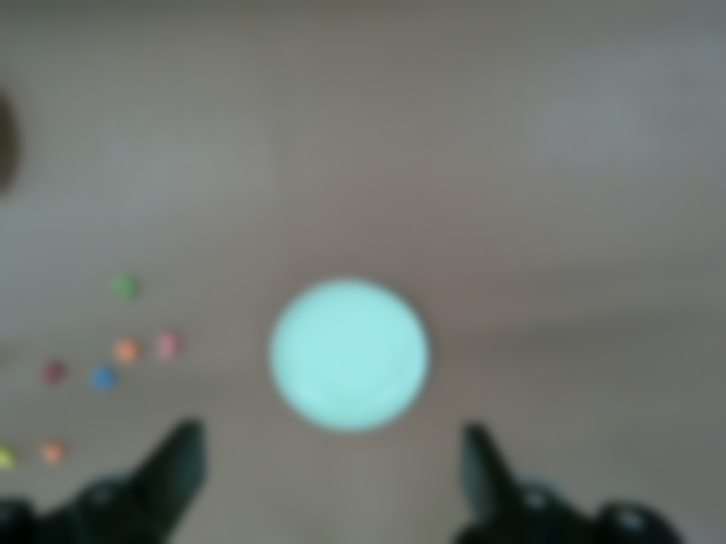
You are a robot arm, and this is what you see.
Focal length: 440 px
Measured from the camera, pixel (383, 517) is sixty-two centimetres away.
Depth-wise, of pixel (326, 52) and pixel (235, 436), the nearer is pixel (326, 52).
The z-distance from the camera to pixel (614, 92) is fifty-two centimetres.
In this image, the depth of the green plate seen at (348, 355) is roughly fifty-eight centimetres.
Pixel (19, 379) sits sixty centimetres from the camera.
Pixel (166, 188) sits fifty-five centimetres from the camera.
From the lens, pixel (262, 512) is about sixty-two centimetres away.
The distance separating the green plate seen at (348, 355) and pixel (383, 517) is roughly twenty-five centimetres.
